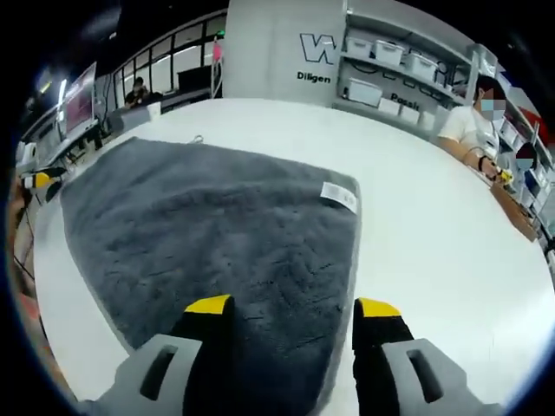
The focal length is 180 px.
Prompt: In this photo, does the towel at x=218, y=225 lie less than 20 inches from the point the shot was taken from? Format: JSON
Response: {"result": true}

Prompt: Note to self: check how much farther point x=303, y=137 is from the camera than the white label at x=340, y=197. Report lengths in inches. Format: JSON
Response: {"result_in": 7.1}

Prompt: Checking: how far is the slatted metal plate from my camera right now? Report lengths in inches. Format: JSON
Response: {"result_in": null}

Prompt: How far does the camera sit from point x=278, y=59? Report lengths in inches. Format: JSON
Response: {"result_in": 73.0}

